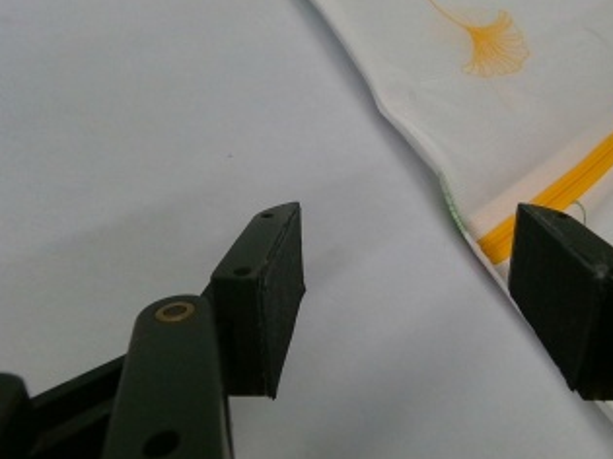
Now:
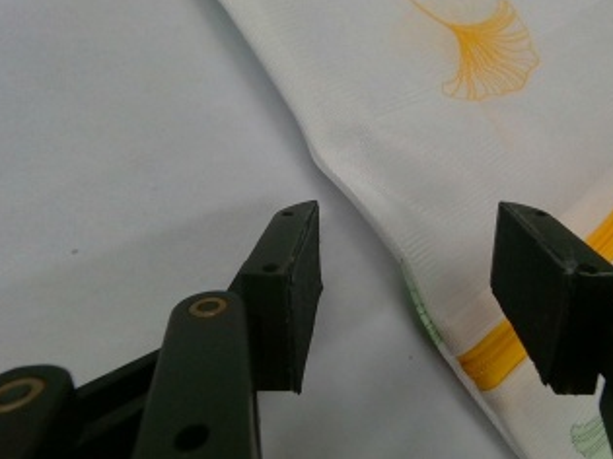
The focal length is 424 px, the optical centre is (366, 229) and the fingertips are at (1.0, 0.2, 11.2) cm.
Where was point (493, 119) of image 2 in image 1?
[498, 91]
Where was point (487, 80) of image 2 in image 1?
[493, 65]
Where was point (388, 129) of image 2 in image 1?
[428, 91]
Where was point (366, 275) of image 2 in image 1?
[412, 189]
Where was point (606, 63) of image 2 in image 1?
[580, 58]
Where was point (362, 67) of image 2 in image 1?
[407, 50]
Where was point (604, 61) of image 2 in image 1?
[578, 56]
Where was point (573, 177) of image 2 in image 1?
[556, 134]
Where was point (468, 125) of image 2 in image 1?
[481, 94]
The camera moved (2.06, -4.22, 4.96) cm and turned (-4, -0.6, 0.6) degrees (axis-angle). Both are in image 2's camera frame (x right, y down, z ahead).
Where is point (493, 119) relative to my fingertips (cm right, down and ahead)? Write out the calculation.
In image 1: (498, 91)
Lens distortion: small
With the camera's turn undone = (498, 91) rotated by (4, 0.6, -0.6) degrees = (505, 55)
Disparity in y = 55 - 119 = -64 px
Pixels from centre = 55 - 229 = -174 px
Depth = (focal length × move down - pixels from centre × move ahead) / disparity = (424 × (-4.22) - (-174) × 4.96) / (-64) = (-1789.28 - (-863.04)) / (-64) = -926.24 / (-64) = 14.5 cm
Right of the camera = (x - centre x) × depth / focal length = (493 - 366) × 14.5 / 424 = 4.3 cm
Down from the camera = (y - centre y) × depth / focal length = (119 - 229) × 14.5 / 424 = -3.8 cm
From the fingertips = (right, down, depth) - fingertips = (4.3, -3.8, 14.5) - (1.0, 0.2, 11.2) = (3.3, -4.0, 3.3) cm
Would closing now pinch that exact spot? no
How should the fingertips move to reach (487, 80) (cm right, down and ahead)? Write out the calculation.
In image 1: (493, 65)
Lens distortion: small
With the camera's turn undone = (493, 65) rotated by (4, 0.6, -0.6) degrees = (500, 28)
Disparity in y = 28 - 80 = -52 px
Pixels from centre = 28 - 229 = -201 px
Depth = (focal length × move down - pixels from centre × move ahead) / disparity = (424 × (-4.22) - (-201) × 4.96) / (-52) = (-1789.28 - (-996.96)) / (-52) = -792.32 / (-52) = 15.2 cm
Right of the camera = (x - centre x) × depth / focal length = (487 - 366) × 15.2 / 424 = 4.3 cm
Down from the camera = (y - centre y) × depth / focal length = (80 - 229) × 15.2 / 424 = -5.3 cm
From the fingertips = (right, down, depth) - fingertips = (4.3, -5.3, 15.2) - (1.0, 0.2, 11.2) = (3.3, -5.5, 4.0) cm
Would closing now pinch that exact spot? no
